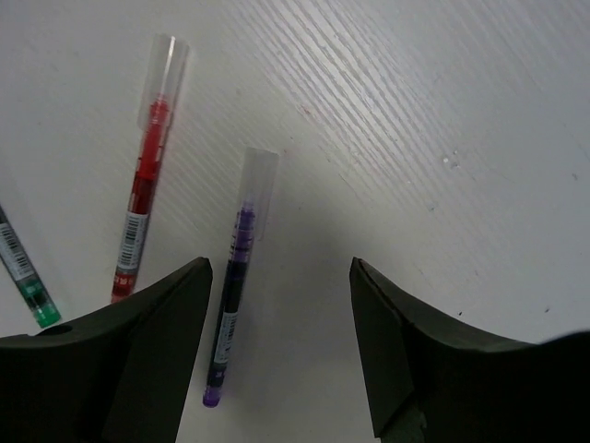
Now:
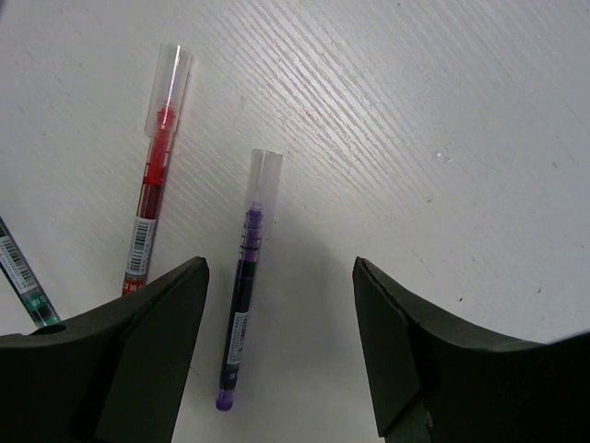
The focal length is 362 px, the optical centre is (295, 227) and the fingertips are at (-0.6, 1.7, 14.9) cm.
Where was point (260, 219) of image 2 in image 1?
[251, 220]
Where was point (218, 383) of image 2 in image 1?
[206, 380]
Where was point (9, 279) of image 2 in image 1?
[6, 265]
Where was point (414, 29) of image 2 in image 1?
[426, 21]
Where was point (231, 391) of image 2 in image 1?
[218, 389]
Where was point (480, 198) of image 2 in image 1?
[488, 209]
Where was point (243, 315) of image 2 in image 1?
[232, 315]
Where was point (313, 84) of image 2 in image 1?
[313, 80]
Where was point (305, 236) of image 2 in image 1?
[299, 238]
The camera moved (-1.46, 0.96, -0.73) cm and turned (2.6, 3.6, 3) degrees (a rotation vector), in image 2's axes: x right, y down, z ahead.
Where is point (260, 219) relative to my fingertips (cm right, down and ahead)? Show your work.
In image 1: (251, 220)
Lens distortion: small
Corrected for the turn = (251, 220) rotated by (-2.6, -3.6, -3) degrees = (228, 239)
Shift in x = 228 - 260 = -32 px
Pixels from centre = 228 - 295 = -67 px
Depth = (focal length * move right - pixels from centre * move ahead) / shift = (362 * (-1.46) - (-67) * (-0.73)) / (-32) = (-528.52 - 48.91) / (-32) = -577.43 / (-32) = 18.0 cm
Right of the camera = (x - centre x) * depth / focal length = (260 - 295) * 18.0 / 362 = -1.7 cm
Down from the camera = (y - centre y) * depth / focal length = (219 - 227) * 18.0 / 362 = -0.4 cm
Offset = (right, down, depth) - fingertips = (-1.7, -0.4, 18.0) - (-0.6, 1.7, 14.9) = (-1.1, -2.1, 3.1) cm
Would closing now pinch that exact spot? no
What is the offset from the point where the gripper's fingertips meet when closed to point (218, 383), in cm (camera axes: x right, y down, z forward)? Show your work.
In image 1: (206, 380)
Lens distortion: small
Corrected for the turn = (206, 380) rotated by (-2.6, -3.6, -3) degrees = (188, 408)
Shift in x = 188 - 218 = -30 px
Pixels from centre = 188 - 295 = -107 px
Depth = (focal length * move right - pixels from centre * move ahead) / shift = (362 * (-1.46) - (-107) * (-0.73)) / (-30) = (-528.52 - 78.11) / (-30) = -606.63 / (-30) = 20.2 cm
Right of the camera = (x - centre x) * depth / focal length = (218 - 295) * 20.2 / 362 = -4.3 cm
Down from the camera = (y - centre y) * depth / focal length = (383 - 227) * 20.2 / 362 = 8.7 cm
Offset = (right, down, depth) - fingertips = (-4.3, 8.7, 20.2) - (-0.6, 1.7, 14.9) = (-3.7, 7.0, 5.3) cm
Would closing now pinch that exact spot? no
